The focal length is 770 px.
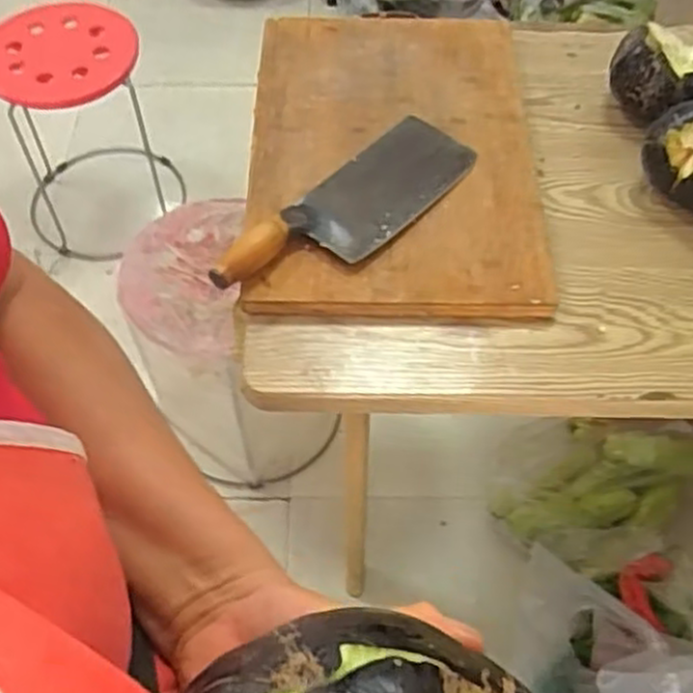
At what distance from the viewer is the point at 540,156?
90.8 centimetres

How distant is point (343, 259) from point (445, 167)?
175 mm

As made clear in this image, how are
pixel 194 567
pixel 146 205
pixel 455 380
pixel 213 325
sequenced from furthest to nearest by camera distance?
pixel 146 205 → pixel 213 325 → pixel 455 380 → pixel 194 567

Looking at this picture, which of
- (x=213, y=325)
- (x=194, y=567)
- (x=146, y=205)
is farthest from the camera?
(x=146, y=205)

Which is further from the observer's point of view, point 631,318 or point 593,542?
point 593,542

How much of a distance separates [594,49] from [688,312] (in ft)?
1.407

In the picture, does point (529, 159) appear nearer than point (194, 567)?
No

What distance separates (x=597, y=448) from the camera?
1402mm

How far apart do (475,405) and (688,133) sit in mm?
379

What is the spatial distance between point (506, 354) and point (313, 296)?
201mm

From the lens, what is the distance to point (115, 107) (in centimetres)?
170.5

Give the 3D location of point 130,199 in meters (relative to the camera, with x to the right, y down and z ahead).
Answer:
(-0.495, -0.338, 1.768)

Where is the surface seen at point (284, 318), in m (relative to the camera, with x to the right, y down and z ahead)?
(-0.063, -0.029, 0.775)

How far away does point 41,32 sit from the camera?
1.396 metres

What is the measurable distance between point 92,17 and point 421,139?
0.837 m

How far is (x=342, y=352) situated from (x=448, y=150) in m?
0.290

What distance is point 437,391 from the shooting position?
2.427 ft

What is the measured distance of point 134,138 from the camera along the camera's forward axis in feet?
5.723

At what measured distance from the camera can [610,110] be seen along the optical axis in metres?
0.961

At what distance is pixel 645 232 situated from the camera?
86.2cm

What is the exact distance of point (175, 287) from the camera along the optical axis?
45.66 inches

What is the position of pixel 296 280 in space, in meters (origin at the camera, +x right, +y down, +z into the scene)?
(-0.050, -0.067, 0.777)

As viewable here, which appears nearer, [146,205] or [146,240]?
[146,240]
